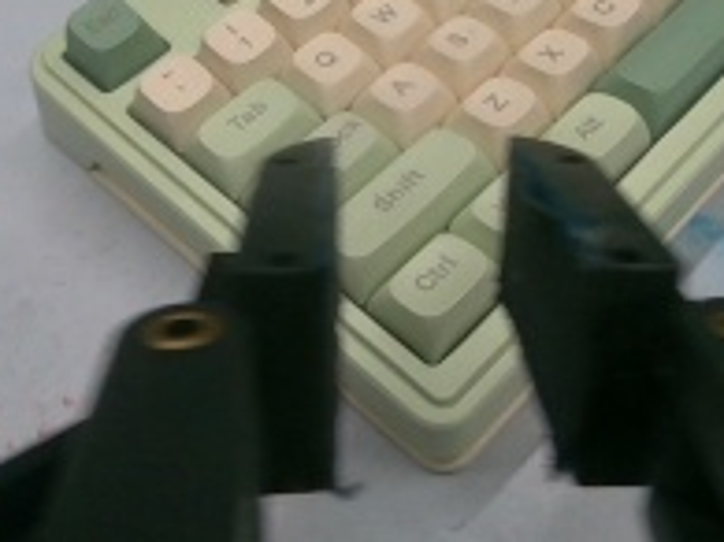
| camera range to the spot at x=432, y=206 | 15.9 cm |
| more distant of the spot at x=306, y=287 / the spot at x=677, y=142 | The spot at x=677, y=142 |
| proximity winner the spot at x=621, y=309 vs the spot at x=387, y=228 | The spot at x=621, y=309 |
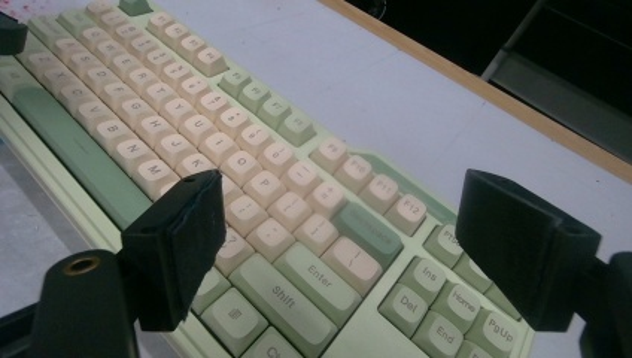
| camera range to the spot at x=528, y=87 | 139.0 cm |
| more distant of the spot at x=541, y=23 / the spot at x=316, y=181 | The spot at x=541, y=23 |
| proximity winner the spot at x=136, y=132 vs the spot at x=514, y=30 | The spot at x=136, y=132 |
